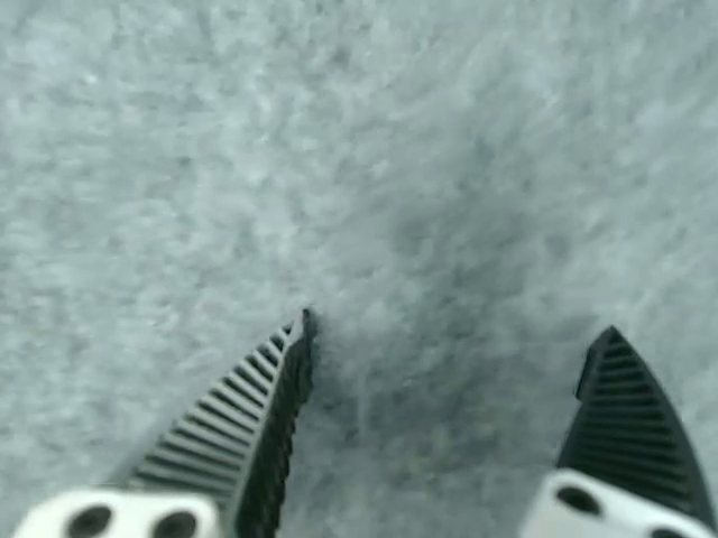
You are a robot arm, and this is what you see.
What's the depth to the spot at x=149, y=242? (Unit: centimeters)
12.0 centimeters.
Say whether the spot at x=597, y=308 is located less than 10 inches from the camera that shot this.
Yep.
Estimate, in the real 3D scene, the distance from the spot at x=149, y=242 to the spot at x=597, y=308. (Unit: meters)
0.118 meters.
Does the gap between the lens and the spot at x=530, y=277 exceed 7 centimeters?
Yep.
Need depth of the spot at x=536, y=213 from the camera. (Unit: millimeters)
132 millimeters.
